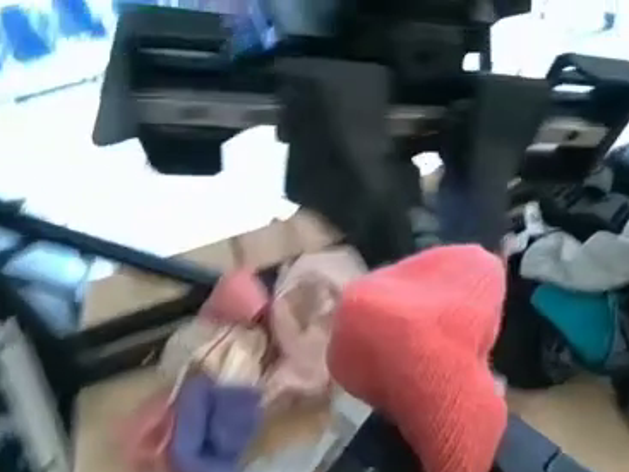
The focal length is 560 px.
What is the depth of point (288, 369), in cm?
50.4
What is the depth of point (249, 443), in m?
0.461
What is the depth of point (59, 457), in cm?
50.0
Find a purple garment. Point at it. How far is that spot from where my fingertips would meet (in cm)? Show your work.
Where the fingertips would meet: at (448, 402), depth ≈ 10.9 cm
Purple garment: at (218, 411), depth ≈ 47.0 cm
Ahead = object depth − fingertip depth = 47.0 − 10.9 = 36.1 cm
Right of the fingertips ≈ -16.0 cm
Down from the fingertips ≈ 6.9 cm
Distance = √(ahead² + right² + down²) = √(36.1² + (-16.0)² + 6.9²) = 40.1 cm
